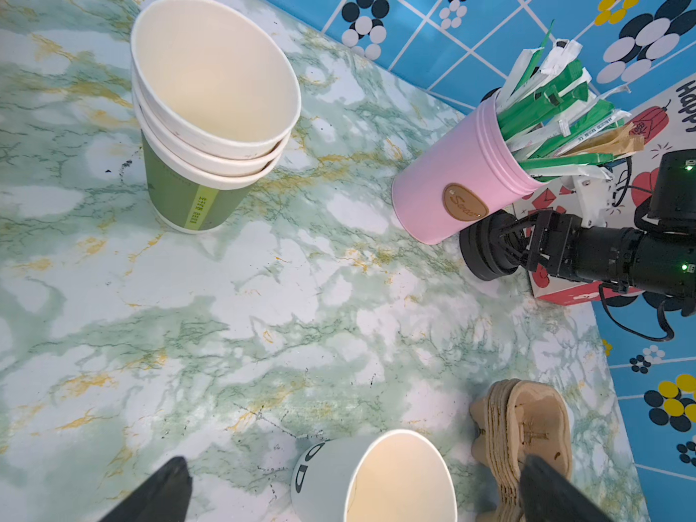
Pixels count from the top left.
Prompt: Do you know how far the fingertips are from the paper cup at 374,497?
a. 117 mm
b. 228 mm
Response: b

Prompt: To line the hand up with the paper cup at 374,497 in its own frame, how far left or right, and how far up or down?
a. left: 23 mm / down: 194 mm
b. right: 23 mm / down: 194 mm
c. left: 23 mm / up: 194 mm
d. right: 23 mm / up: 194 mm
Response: b

